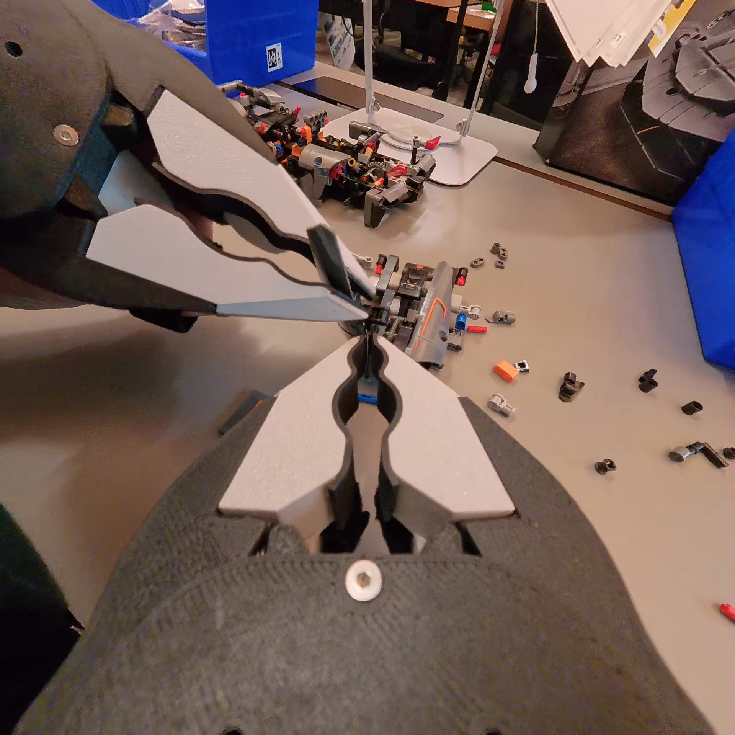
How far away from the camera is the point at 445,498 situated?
0.217ft

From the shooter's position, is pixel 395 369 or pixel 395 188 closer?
pixel 395 369

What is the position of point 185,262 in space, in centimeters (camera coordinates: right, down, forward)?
(-6.5, -3.8, 11.1)

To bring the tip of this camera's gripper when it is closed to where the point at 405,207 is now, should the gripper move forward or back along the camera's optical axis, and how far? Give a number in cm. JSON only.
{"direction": "forward", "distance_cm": 18.5}

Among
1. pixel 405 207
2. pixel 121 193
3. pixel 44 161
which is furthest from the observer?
pixel 405 207

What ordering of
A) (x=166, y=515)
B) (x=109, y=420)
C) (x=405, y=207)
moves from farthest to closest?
(x=405, y=207)
(x=109, y=420)
(x=166, y=515)

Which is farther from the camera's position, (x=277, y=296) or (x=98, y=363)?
(x=98, y=363)

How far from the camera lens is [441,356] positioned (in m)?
0.193

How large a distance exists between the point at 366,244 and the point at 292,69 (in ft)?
1.676

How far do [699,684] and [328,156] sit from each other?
41.0 cm

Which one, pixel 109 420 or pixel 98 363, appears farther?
pixel 98 363

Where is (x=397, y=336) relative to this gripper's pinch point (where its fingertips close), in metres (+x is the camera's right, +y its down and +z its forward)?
(0.017, -0.004, 0.031)

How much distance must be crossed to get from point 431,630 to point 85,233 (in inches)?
5.56

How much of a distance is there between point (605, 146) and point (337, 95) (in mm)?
421

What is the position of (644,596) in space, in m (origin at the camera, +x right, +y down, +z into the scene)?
(0.134, 0.111, 0.150)

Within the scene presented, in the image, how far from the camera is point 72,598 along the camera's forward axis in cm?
13.0

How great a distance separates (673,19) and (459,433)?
442 mm

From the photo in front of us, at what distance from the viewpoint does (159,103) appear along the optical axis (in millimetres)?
105

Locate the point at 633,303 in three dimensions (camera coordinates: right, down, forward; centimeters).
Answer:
(24.1, -5.8, 27.9)

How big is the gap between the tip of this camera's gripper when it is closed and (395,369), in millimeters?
49

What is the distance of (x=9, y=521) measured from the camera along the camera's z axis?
14.3 cm

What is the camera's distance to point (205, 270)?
4.45 inches

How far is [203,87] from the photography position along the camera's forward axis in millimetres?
109

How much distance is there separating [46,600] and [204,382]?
0.375ft

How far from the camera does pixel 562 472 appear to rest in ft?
0.597

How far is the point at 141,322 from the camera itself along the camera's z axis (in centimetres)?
21.6

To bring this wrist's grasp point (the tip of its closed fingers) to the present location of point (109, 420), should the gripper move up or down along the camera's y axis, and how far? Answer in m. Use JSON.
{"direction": "down", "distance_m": 0.045}
